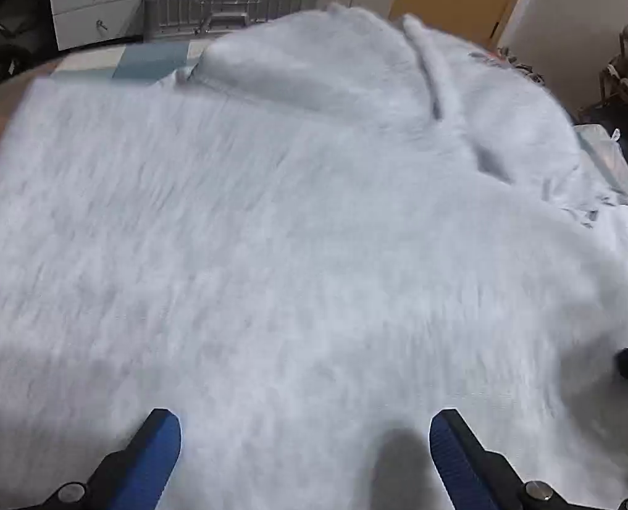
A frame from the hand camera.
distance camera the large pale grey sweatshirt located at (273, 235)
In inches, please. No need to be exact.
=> about 6 in
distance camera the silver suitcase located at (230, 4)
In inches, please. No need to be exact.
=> about 33 in
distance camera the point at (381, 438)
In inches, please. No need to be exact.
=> about 4 in
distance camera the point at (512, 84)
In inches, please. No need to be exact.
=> about 10 in
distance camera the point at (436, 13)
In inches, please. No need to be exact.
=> about 63 in
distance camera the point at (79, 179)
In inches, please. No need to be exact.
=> about 5 in
